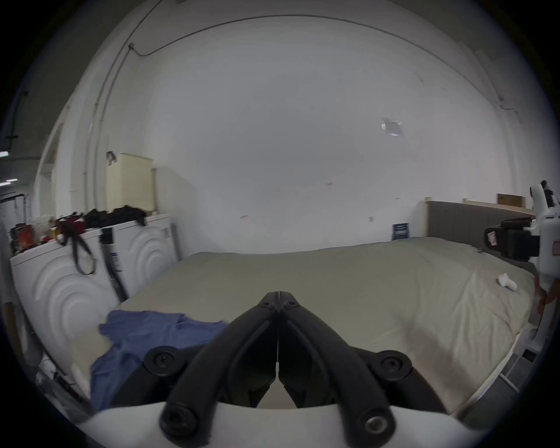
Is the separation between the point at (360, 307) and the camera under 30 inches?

yes

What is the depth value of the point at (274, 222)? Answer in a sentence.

The distance between the camera and the point at (274, 222) comes out to 47.3 inches.

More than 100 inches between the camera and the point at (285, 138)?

no

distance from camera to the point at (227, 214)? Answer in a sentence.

In camera coordinates, the point at (227, 214) has a depth of 47.3 inches.

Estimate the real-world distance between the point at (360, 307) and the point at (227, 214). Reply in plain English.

Straight-line distance, the point at (360, 307) to the point at (227, 214): 41.5 inches.

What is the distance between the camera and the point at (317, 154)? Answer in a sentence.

Relative to the camera, the point at (317, 154) sits at a depth of 44.1 inches.

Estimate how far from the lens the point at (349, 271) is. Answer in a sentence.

The z-distance from the camera to the point at (349, 271) is 28.8 inches.

